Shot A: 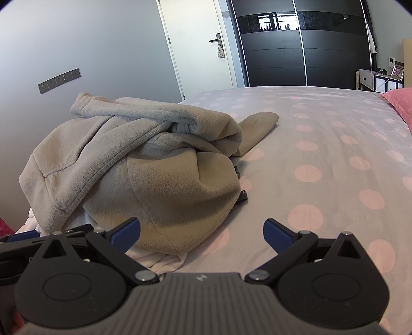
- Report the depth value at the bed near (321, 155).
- ~1.6 feet.
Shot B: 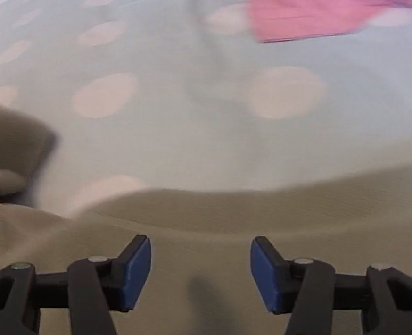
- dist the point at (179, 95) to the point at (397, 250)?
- ~0.7 feet.
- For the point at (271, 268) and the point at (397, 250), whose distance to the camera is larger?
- The point at (397, 250).
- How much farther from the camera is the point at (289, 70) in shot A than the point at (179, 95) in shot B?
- 5.0 feet.
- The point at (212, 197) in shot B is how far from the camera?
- ~0.7 feet.
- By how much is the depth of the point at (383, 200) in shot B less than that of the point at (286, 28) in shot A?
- 4.5 feet.
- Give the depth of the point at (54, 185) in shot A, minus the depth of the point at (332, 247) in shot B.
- 0.3 feet.
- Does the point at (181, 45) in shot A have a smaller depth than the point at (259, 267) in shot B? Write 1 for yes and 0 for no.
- 0
